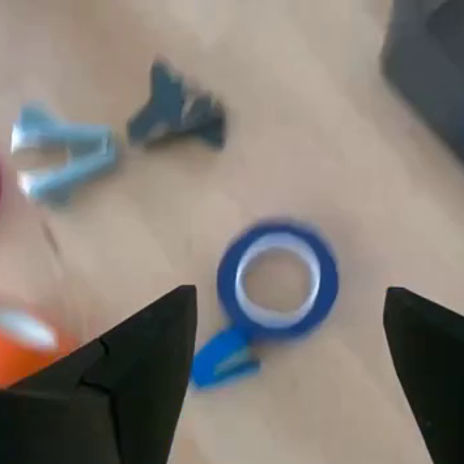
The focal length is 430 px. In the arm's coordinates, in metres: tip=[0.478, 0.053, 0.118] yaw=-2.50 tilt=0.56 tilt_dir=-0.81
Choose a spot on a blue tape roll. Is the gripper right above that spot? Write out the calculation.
Blue tape roll: at (279, 281)
Spot straight below the gripper: (293, 314)
Offset right in the image: about -0.008 m
Offset up in the image: about 0.018 m
Image right, in the arm's axes = (cos(yaw), sin(yaw)) = (cos(-2.50), sin(-2.50)) = (-0.801, -0.598)
Image up, in the arm's axes = (-sin(yaw), cos(yaw)) = (0.598, -0.801)
Move = offset right * image right + offset up * image up = -0.008 * (-0.801, -0.598) + 0.018 * (0.598, -0.801) = (0.017, -0.010) m
Target = tip + move = (0.478, 0.053) + (0.017, -0.010) = (0.495, 0.043) m
Length of the move = sqrt(0.017^2 + (-0.010)^2) = 0.01972 m
Lined up (within 0.02 m)? 0.01972 < 0.02, so yes
